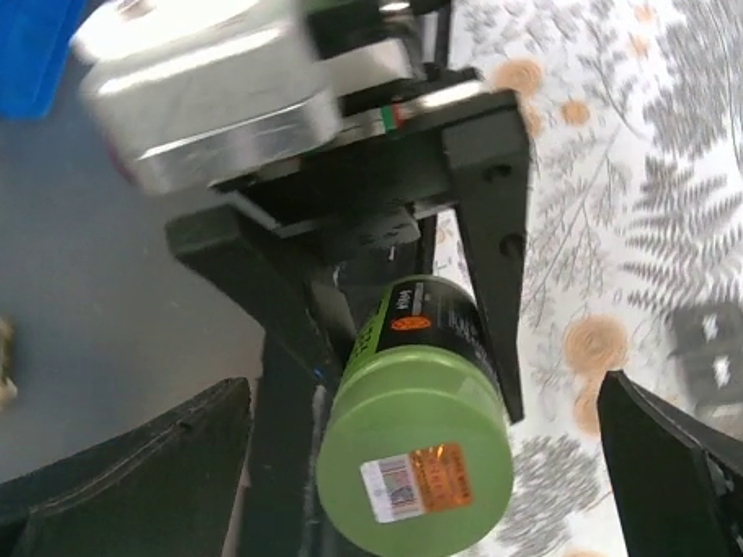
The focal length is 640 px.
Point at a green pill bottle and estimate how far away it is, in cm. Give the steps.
Position in the image: (415, 469)
Endpoints: (337, 395), (508, 446)
Size in the image = √((508 − 337)² + (446 − 395)²) = 178 px
Actual size ≈ 4.6 cm
Depth = focal length × actual size ÷ size in the image = 640 × 4.6 ÷ 178 = 16.5 cm
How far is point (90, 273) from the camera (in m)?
0.571
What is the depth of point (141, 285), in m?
0.548
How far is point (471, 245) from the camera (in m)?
0.193
